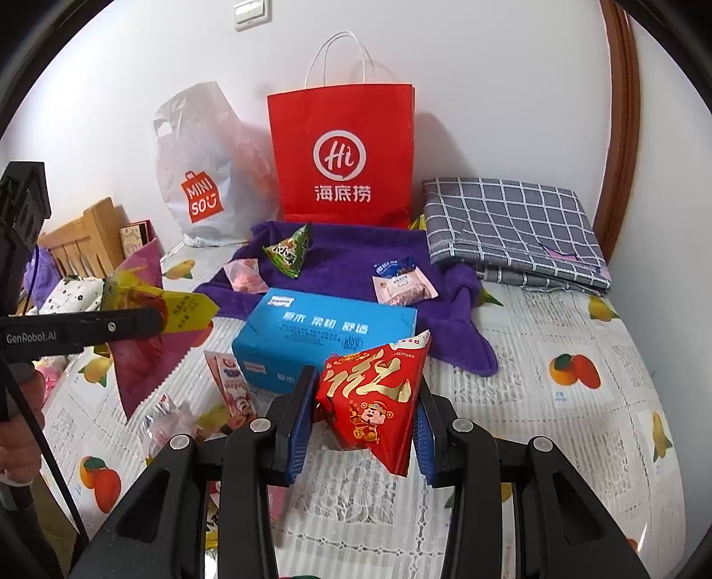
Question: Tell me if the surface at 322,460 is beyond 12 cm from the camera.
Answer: Yes

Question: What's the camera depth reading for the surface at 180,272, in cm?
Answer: Around 42.1 cm

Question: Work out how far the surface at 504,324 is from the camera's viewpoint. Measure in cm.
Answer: Around 31.1 cm

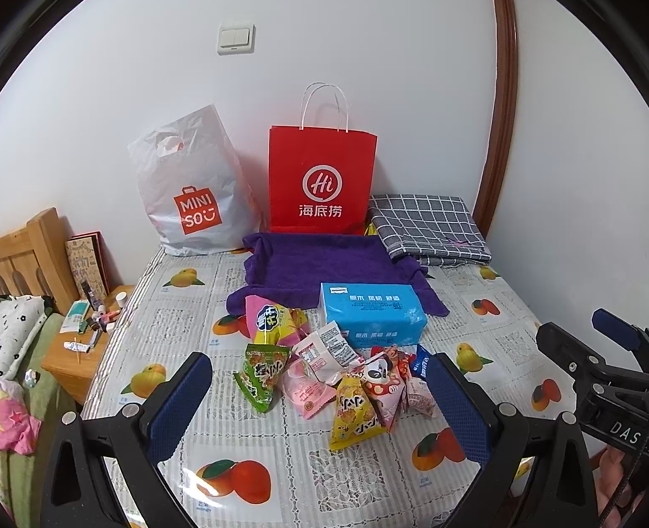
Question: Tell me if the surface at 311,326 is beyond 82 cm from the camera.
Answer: No

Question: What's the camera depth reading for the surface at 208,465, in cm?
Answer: Around 19.4 cm

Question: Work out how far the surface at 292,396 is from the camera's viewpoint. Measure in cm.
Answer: Around 27.8 cm

